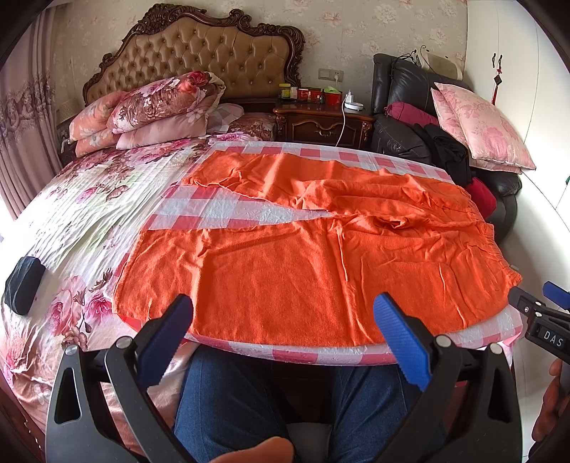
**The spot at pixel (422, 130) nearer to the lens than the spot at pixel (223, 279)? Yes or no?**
no

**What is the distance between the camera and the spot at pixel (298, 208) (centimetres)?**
around 43.2 centimeters

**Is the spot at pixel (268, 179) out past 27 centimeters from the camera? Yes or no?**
yes

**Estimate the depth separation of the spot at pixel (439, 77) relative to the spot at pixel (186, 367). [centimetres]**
around 56.4 centimeters

